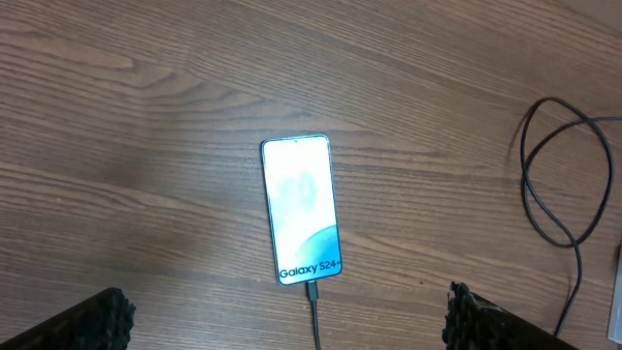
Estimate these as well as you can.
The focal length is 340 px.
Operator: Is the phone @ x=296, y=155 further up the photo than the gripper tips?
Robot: Yes
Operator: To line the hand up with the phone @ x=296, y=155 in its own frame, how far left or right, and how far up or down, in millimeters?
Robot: Right: 5 mm / down: 57 mm
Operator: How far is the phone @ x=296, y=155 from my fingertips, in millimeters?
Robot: About 273 mm
